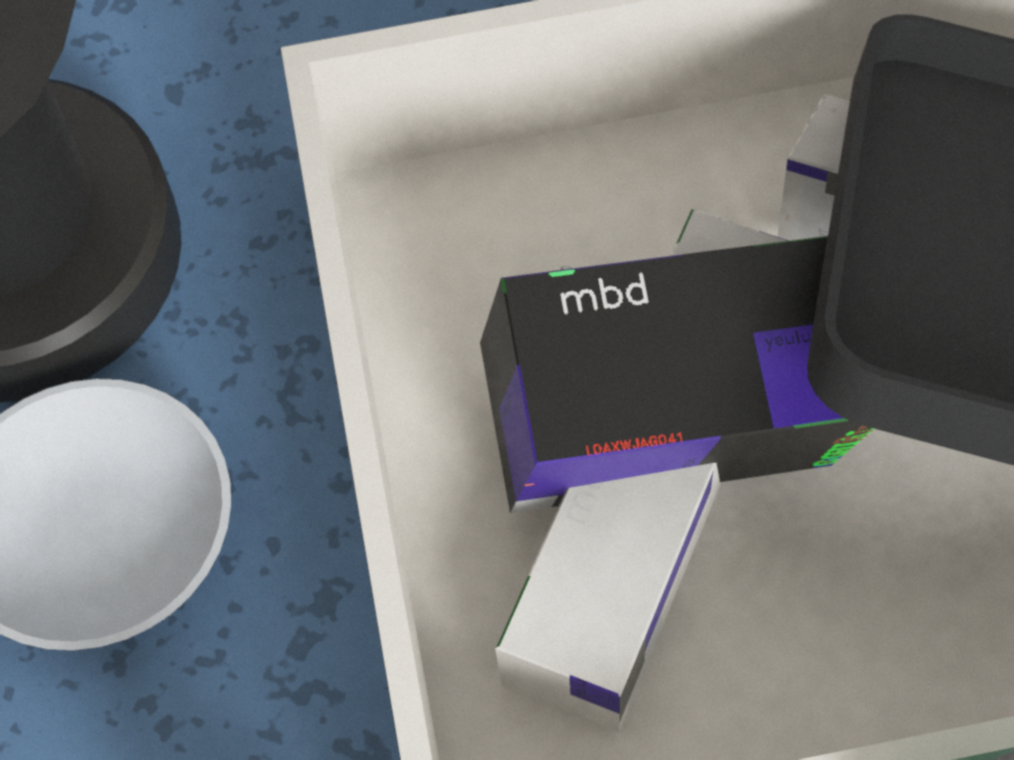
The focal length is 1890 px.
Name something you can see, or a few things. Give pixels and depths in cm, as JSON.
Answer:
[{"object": "box", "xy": [659, 370], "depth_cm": 60.2}]

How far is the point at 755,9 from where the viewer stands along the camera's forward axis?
700mm

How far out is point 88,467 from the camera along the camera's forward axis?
686 mm

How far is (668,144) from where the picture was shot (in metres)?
0.740

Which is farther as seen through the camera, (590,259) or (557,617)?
(590,259)

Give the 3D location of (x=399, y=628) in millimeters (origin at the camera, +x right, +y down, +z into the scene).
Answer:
(-33, 76, 578)

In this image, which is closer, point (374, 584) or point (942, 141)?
point (374, 584)

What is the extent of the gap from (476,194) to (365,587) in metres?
0.165

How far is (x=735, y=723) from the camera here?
24.93 inches

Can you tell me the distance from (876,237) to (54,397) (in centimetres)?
29.4

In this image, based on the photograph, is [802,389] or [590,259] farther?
[590,259]

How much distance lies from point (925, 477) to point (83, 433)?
11.94 inches

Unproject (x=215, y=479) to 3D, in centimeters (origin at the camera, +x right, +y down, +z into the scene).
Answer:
(-10.2, 3.5, 66.3)

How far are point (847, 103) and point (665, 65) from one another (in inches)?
2.85

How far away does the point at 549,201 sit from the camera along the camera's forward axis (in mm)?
731

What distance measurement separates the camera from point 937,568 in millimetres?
655

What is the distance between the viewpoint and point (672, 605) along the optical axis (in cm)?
65.3

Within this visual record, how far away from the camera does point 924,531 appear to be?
66.1 cm
